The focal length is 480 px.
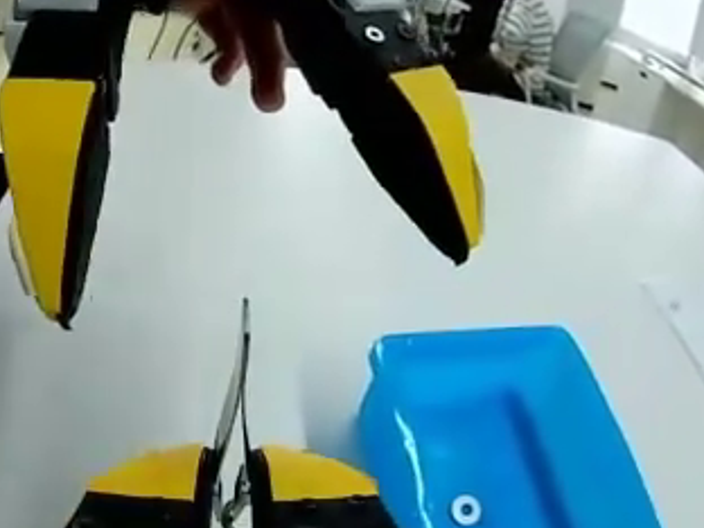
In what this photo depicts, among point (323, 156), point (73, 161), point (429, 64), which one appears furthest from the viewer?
point (323, 156)

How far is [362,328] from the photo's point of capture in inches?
11.46

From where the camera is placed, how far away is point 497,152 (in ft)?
1.851

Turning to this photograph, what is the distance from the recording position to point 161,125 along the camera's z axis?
17.38 inches

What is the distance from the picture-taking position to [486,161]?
53.1 cm

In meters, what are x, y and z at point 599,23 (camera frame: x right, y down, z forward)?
(1.314, -1.129, 1.942)

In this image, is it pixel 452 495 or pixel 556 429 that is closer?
pixel 452 495

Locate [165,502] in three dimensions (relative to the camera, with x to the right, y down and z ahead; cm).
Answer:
(-3.3, 4.6, 7.8)

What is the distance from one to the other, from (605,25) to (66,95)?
2.534m

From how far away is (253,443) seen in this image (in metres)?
0.215

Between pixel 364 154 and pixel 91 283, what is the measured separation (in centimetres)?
21.4

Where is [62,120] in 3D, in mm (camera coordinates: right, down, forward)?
(-55, -28, 77)

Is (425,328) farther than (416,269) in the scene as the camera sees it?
No

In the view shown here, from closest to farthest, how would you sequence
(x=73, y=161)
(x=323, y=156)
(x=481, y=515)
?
(x=73, y=161) < (x=481, y=515) < (x=323, y=156)

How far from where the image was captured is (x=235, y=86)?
555 mm

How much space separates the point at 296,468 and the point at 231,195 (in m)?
0.301

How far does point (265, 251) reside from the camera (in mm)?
325

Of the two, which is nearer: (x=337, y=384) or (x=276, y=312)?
(x=337, y=384)

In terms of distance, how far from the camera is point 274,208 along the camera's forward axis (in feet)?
1.205

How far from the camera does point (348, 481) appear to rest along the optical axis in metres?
0.093

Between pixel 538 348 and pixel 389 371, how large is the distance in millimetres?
100

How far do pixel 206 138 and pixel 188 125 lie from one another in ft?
0.117

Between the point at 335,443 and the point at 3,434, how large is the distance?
0.163 m
